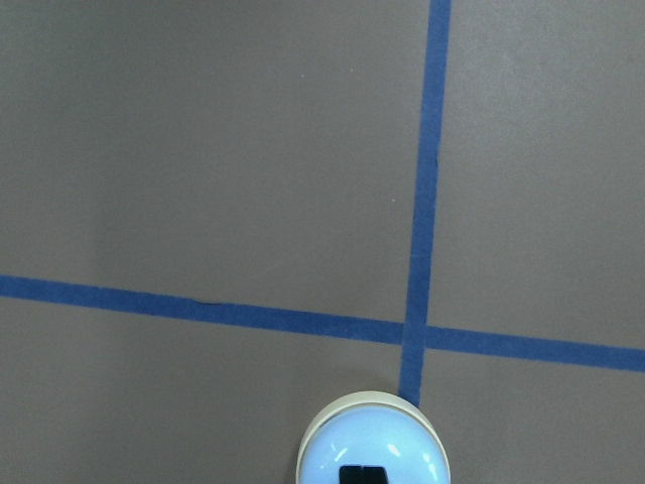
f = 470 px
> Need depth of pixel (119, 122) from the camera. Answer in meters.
Pixel (119, 122) sits about 0.222 m away.
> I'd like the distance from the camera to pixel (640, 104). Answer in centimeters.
About 21.6 cm.
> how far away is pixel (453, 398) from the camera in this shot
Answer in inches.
About 8.2 in.
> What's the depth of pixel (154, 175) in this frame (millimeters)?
Depth: 220 mm.
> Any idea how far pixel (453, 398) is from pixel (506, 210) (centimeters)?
8.9 cm
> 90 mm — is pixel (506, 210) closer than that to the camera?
no
